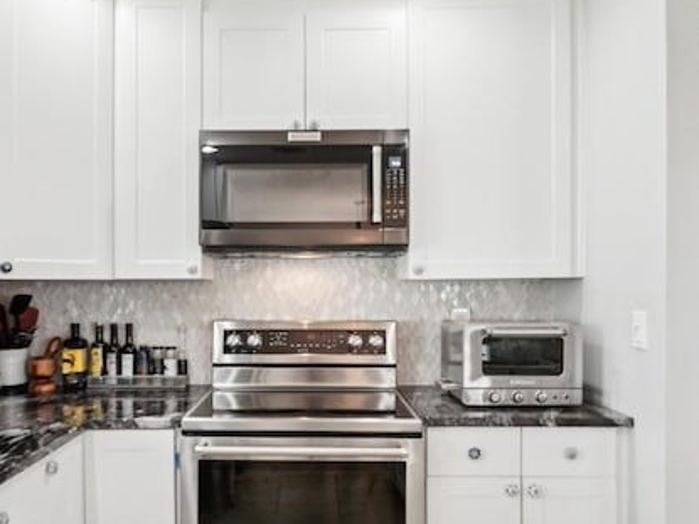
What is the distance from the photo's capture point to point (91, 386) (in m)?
2.12

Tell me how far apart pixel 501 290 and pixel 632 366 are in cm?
71

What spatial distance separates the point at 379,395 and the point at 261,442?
1.90 ft

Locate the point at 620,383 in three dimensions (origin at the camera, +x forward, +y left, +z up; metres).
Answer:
(1.80, -0.89, -0.40)

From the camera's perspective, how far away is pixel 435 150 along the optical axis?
6.81 feet

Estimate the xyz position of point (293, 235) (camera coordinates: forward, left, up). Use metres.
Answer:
(1.97, 0.21, 0.10)

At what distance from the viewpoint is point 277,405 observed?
1.91 metres

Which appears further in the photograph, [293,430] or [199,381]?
[199,381]

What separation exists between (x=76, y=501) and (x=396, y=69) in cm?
186

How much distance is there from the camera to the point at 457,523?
1.68 metres

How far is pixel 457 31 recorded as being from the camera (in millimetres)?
2103

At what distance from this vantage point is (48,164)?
1837 mm

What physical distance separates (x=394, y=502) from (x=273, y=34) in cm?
174

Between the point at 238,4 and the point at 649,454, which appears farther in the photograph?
the point at 238,4

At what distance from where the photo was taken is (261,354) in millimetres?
2132

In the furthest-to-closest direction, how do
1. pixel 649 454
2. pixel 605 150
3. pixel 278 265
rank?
pixel 278 265
pixel 605 150
pixel 649 454

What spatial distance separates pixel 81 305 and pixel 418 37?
5.83 feet

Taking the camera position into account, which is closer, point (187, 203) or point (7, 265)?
point (7, 265)

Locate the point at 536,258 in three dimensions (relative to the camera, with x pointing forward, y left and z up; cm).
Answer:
(207, -70, 1)

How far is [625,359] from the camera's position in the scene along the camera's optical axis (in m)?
1.77

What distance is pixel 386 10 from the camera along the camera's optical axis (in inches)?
83.1

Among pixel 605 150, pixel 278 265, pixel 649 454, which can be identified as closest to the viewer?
pixel 649 454

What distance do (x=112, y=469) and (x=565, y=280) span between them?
1.86m
